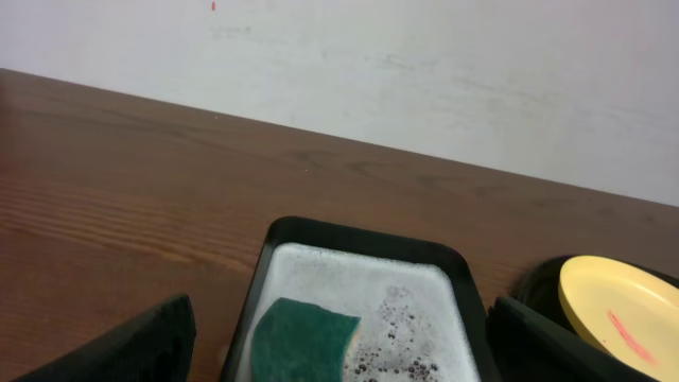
- How does the green sponge compare with the yellow plate at (619,301) in distance from the camera? Answer farther or closer.
- Closer
- Is the yellow plate at (619,301) to the right of the green sponge or to the left of it, in the image?
- Right
- down or up in the image to keep the gripper away from the green sponge?
- Up
